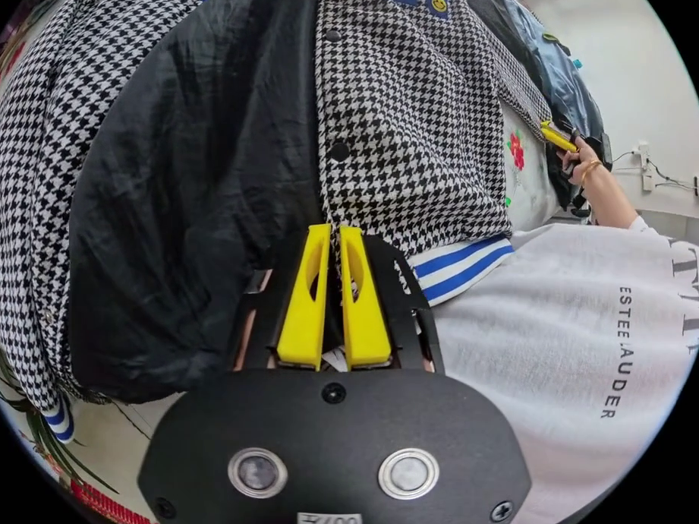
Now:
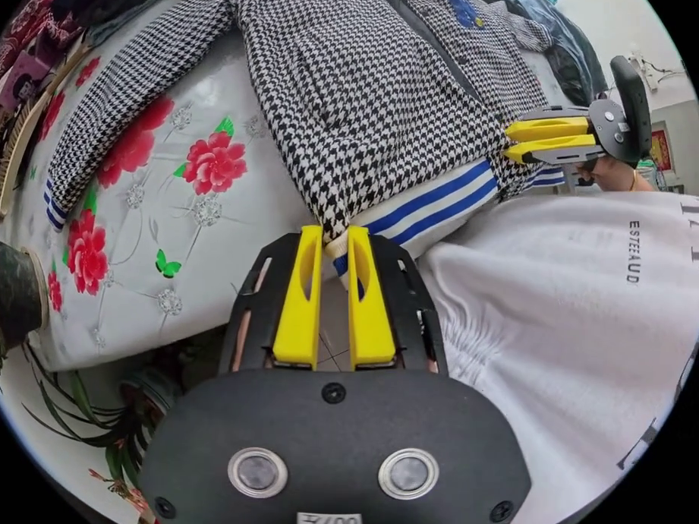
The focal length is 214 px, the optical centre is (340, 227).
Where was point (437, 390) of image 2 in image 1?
on the gripper
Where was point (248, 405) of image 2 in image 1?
on the gripper
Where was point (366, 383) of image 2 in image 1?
on the gripper
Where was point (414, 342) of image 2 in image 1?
on the gripper
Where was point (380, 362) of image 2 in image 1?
on the gripper
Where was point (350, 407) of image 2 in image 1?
on the gripper
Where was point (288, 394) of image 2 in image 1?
on the gripper
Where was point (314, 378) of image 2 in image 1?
on the gripper
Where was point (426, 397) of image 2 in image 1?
on the gripper
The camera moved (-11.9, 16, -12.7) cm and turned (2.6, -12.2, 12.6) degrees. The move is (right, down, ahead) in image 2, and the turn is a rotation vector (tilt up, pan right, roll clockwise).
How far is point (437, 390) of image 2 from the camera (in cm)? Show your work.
Match in image 1: it moves with the camera, so can't triangulate
Estimated depth ≈ 4.4 cm
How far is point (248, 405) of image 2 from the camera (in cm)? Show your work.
Match in image 1: it moves with the camera, so can't triangulate
Estimated depth ≈ 4.0 cm
